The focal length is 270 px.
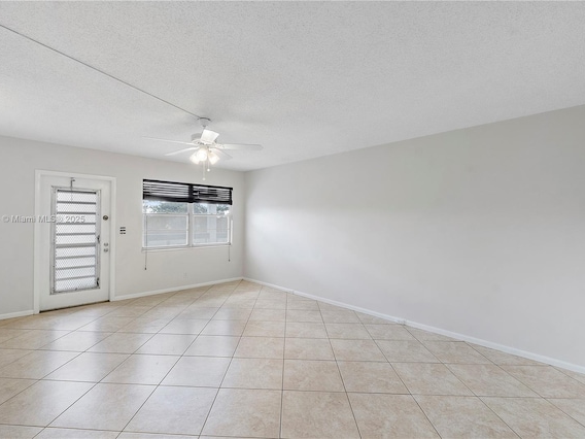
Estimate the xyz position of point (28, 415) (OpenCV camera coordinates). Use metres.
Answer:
(-1.92, 1.42, 1.88)

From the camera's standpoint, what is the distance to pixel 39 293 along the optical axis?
3.80m

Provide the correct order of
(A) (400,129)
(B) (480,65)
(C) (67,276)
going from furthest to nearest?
(C) (67,276)
(A) (400,129)
(B) (480,65)

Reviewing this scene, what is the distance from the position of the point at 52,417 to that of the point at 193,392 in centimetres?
97

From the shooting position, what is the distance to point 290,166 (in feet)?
17.1

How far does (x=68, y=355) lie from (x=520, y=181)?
16.6 feet

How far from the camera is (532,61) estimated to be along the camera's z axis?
1996 millimetres

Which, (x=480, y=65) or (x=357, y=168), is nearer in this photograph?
(x=480, y=65)

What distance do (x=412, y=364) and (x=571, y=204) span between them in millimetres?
2185

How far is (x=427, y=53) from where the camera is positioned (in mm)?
1885

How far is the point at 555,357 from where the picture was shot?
2792 mm

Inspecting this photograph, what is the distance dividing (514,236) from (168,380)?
12.3ft

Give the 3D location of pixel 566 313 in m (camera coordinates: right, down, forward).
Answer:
(2.66, 0.92, 2.74)

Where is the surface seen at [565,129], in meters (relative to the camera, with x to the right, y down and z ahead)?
(2.67, -0.88, 2.75)

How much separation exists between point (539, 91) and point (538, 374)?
2.57 metres

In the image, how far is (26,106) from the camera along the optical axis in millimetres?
2617

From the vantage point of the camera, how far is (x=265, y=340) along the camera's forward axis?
125 inches

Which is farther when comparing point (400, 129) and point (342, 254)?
point (342, 254)

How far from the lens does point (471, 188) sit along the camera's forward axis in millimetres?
3260

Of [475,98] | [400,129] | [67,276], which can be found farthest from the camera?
[67,276]

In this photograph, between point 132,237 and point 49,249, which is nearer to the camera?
point 49,249

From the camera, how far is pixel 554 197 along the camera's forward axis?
2796 millimetres

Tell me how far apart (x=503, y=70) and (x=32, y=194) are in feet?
18.4
